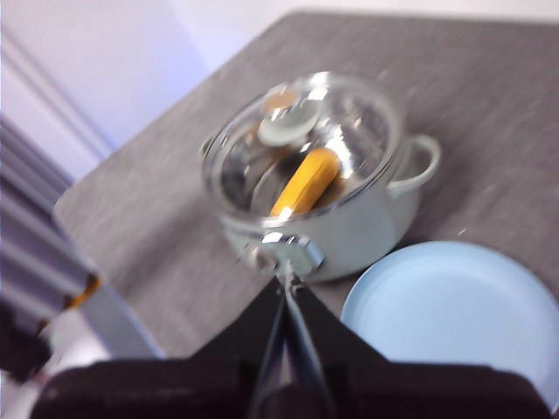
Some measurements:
The gripper's remaining advance to be level with the steamer seen at (323, 188) is three hundred fifty-seven millimetres.
The side of the gripper that the steamer seen at (323, 188) is on is the right.
